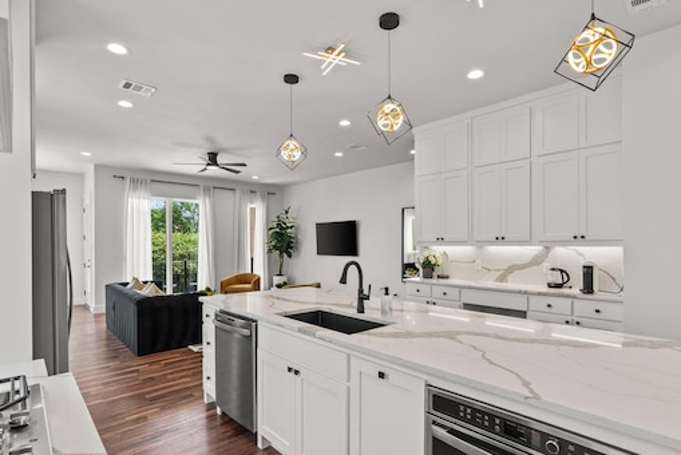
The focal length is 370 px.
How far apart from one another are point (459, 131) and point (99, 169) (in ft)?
21.5

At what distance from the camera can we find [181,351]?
15.2 feet

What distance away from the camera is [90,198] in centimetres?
721

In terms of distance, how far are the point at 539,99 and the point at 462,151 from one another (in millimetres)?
910

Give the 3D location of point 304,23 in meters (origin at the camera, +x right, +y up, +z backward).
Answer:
(-0.24, 1.36, -2.53)

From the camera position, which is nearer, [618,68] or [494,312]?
[618,68]

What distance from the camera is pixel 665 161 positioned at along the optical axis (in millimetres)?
2760

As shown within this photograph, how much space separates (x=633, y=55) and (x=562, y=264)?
6.47 feet

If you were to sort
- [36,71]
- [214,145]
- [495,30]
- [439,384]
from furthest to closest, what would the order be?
[214,145], [36,71], [495,30], [439,384]

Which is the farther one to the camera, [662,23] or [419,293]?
[419,293]

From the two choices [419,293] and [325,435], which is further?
[419,293]

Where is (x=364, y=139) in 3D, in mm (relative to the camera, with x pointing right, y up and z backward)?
(338, 1237, -5334)

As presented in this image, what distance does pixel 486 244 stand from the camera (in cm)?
411

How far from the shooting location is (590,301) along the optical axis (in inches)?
127

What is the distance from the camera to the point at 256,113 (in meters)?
4.26

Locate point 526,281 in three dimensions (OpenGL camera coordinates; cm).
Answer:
(209, -62, -418)

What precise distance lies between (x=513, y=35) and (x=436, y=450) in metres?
2.73

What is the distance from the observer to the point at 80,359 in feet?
13.9

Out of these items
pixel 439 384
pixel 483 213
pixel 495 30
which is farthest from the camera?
pixel 483 213

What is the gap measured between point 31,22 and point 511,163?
3.96 meters

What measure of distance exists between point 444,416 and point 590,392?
491 millimetres

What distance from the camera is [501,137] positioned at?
402 cm

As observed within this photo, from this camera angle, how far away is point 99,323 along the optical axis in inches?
242
